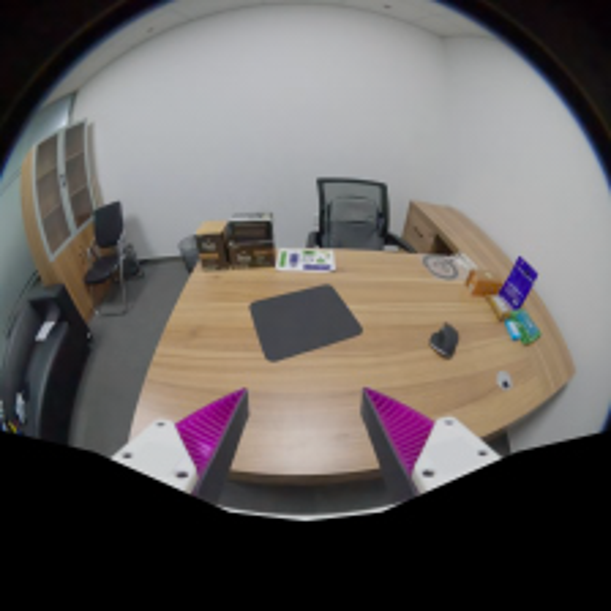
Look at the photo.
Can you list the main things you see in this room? Desk, dark mat, chairs, boxes, cabinet, small black object, purple sign
What's the z-distance of the black office chair at [350, 211] from the camera (inches)? about 46.0 inches
What is the distance between the camera and the point at [443, 342] (inches)? about 21.5 inches
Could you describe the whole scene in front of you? I'm looking at an office with a large wooden desk that has a dark mat, some boxes and a few small items on it. A black mesh-backed chair stands behind the desk, and a wooden cabinet with glass doors and another dark chair are on the left. The walls are plain and white, and my open gripper jaws are at the bottom of the view.
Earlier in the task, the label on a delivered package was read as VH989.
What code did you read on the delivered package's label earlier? The code on the package's label was VH989.
distance from camera to pixel [121, 421] (inches)? about 38.4 inches
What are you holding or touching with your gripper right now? Nothing
For the log: distance between the black office chair at [350, 211] and pixel [282, 432] (inches)? about 42.9 inches
